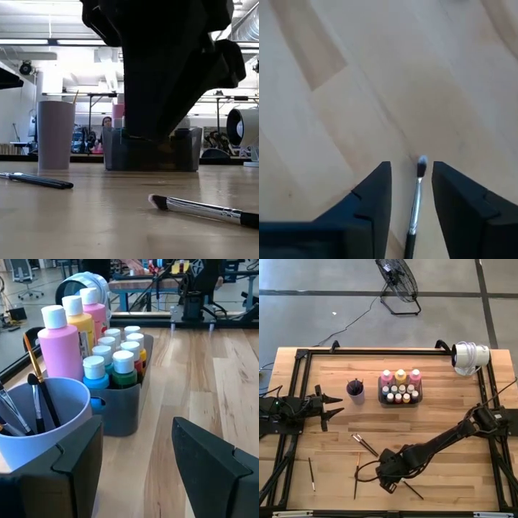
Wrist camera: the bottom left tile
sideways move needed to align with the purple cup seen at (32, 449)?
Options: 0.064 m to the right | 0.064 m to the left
0.064 m to the left

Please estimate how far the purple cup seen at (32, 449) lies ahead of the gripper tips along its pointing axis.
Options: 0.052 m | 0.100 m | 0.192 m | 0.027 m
0.027 m

